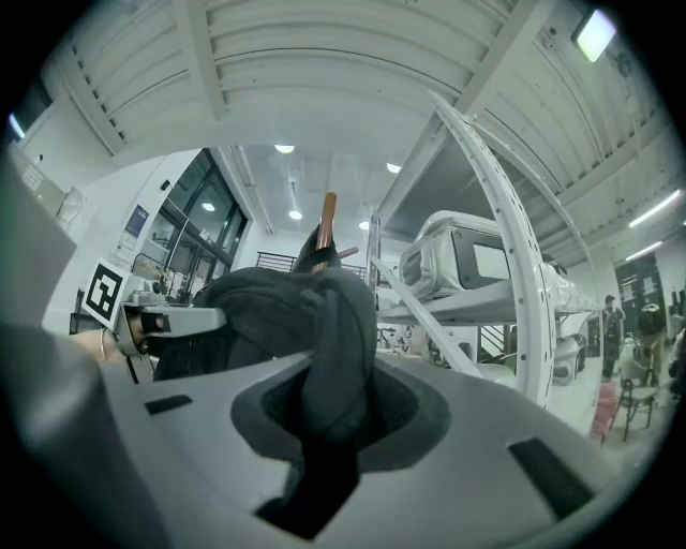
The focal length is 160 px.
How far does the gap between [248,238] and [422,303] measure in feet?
20.231

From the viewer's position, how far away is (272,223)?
235.11 inches

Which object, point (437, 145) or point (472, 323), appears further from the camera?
point (472, 323)

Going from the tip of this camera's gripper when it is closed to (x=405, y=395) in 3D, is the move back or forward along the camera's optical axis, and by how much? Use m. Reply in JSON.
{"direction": "back", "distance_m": 0.041}

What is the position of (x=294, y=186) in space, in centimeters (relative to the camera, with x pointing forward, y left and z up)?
(435.6, 139.8, 254.4)

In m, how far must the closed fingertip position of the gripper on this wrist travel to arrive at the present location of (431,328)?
0.247

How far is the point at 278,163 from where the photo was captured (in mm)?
3659

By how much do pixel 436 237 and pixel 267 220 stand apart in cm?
635.9

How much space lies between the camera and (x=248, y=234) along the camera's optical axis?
5.251 metres

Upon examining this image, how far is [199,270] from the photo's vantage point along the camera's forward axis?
11.488ft

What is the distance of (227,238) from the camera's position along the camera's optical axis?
4596mm

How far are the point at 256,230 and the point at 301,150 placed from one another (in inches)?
137.38

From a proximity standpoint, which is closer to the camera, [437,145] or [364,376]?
[364,376]

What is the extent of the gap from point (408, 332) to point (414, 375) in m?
2.489

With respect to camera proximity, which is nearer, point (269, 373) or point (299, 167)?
point (269, 373)

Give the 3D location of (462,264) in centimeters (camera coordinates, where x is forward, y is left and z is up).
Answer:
(28.9, -25.0, 1.6)

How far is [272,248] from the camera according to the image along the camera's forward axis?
19.501ft

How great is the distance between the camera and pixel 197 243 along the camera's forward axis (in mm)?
3273

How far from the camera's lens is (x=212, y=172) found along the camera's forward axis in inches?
127.29

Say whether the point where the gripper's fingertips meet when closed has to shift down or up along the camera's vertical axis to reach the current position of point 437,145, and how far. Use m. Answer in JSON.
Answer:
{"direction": "up", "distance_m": 0.409}

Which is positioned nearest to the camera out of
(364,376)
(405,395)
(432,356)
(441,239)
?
(405,395)

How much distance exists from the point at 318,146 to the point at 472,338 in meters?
3.937

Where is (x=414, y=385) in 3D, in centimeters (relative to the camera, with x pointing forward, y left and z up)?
(6.5, -3.5, -5.5)

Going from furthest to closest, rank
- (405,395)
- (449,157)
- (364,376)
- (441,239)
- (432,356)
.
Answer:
(432,356)
(449,157)
(441,239)
(364,376)
(405,395)

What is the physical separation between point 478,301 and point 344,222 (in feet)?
18.868

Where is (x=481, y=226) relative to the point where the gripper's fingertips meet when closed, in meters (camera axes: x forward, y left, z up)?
(0.217, -0.360, 0.167)

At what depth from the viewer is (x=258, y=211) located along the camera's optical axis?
5.251 meters
